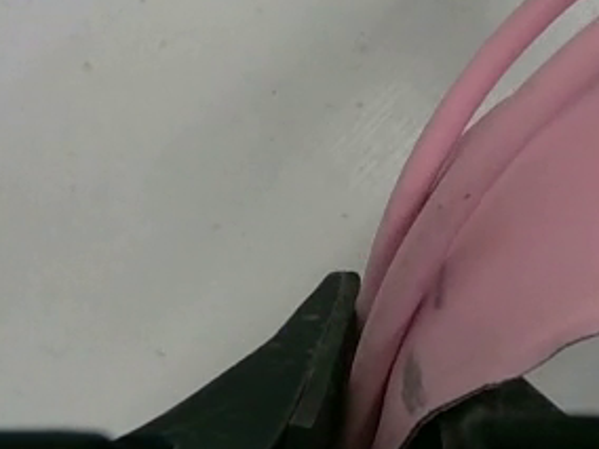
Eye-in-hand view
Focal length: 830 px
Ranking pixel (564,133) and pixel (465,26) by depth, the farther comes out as pixel (465,26).
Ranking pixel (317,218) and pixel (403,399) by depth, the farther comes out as pixel (317,218).
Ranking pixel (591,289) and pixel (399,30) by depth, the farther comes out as pixel (399,30).
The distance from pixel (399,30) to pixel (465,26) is 30 millimeters.
